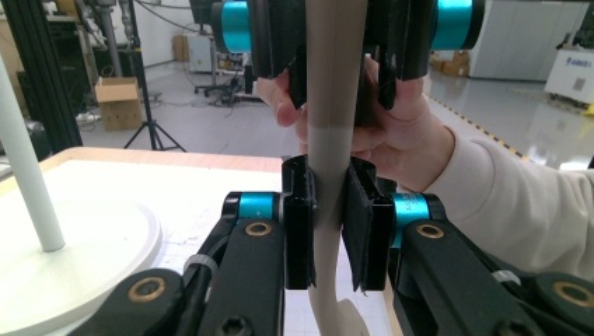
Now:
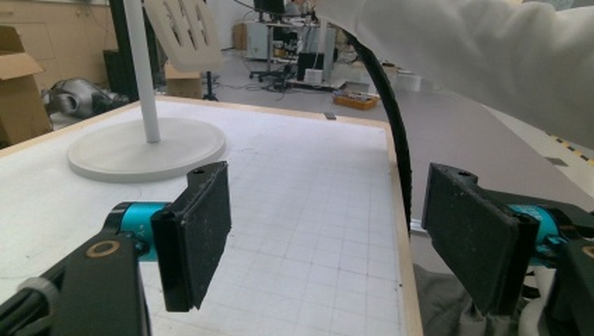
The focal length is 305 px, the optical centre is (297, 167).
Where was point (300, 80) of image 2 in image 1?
[248, 93]
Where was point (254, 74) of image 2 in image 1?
[199, 89]
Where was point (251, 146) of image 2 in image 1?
[196, 231]
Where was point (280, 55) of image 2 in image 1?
[226, 66]
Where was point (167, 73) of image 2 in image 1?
[99, 95]
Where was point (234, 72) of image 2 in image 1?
[177, 87]
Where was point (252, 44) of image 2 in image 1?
[195, 56]
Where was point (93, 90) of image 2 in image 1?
hidden
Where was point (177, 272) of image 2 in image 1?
on the gripper
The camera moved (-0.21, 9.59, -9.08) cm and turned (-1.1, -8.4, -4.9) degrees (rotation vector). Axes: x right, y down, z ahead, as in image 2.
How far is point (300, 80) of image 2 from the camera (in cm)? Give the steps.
In image 1: (248, 93)
Lens distortion: small
With the camera's turn undone = (248, 93) rotated by (1.1, 8.4, 4.9) degrees = (300, 86)
Disparity in y = 86 - 80 = 6 px, too small to triangulate
Depth ≈ 361.7 cm
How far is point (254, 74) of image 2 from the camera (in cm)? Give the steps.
In image 1: (199, 89)
Lens distortion: small
With the camera's turn undone = (199, 89) rotated by (1.1, 8.4, 4.9) degrees = (253, 79)
Disparity in y = 79 - 74 = 5 px, too small to triangulate
Depth ≈ 393.1 cm
